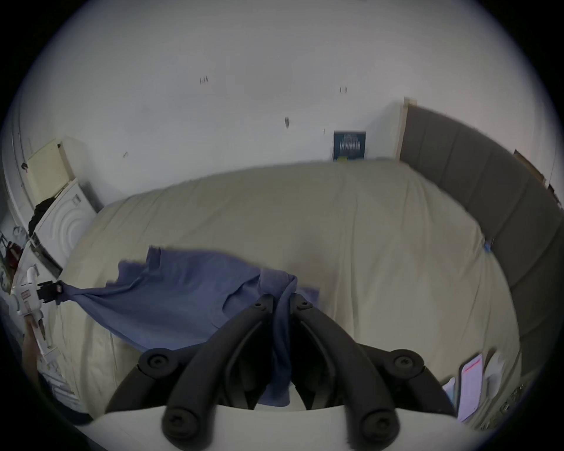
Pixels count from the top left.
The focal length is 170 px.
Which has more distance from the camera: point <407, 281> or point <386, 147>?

point <386, 147>

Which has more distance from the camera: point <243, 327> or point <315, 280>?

point <315, 280>

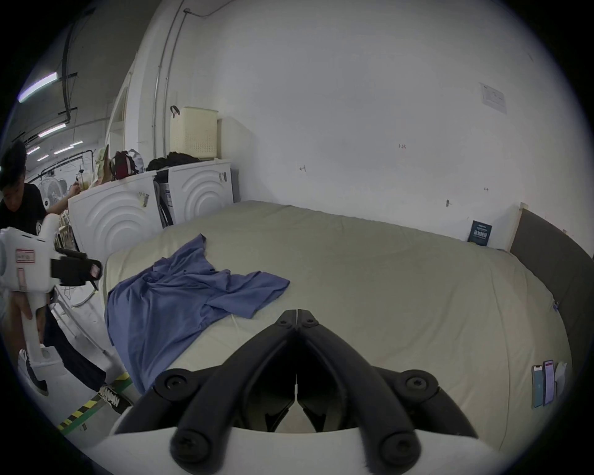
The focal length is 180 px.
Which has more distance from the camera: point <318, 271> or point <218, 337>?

point <318, 271>

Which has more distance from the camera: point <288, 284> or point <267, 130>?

point <267, 130>

